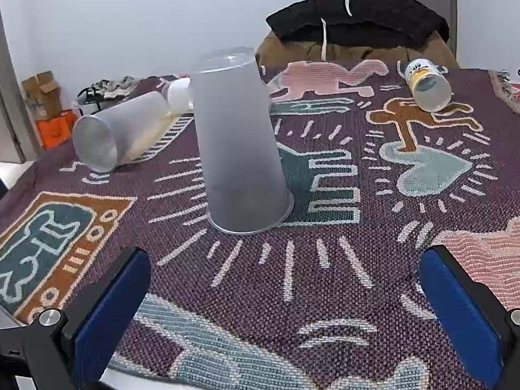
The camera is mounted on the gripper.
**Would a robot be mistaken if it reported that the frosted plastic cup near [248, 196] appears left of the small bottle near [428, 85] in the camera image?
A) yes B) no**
B

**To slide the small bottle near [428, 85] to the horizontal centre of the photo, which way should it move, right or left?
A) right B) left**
B

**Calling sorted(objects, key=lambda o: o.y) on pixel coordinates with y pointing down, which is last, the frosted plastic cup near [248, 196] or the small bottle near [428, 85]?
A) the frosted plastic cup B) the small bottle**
A

